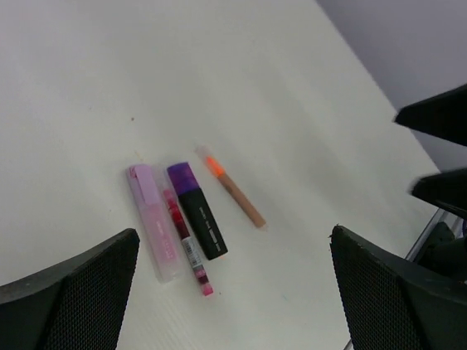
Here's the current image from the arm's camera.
To grasp the pink pen @ (142, 182), the jaws have to slide left.
Right now, the orange pen @ (216, 167) is 23.0cm from the gripper tips.
Looking down the gripper's axis, the fingertips are behind the red pen @ (187, 242) by 8.5cm.
The lateral offset of the lilac cap @ (180, 173) from the gripper fingertips is 5.6cm left.
The side-to-side move that centers the gripper on the red pen @ (187, 242) is 4.5cm left.
For the fingertips to be even with the lilac cap @ (180, 173), the arm must advance 15.1cm.
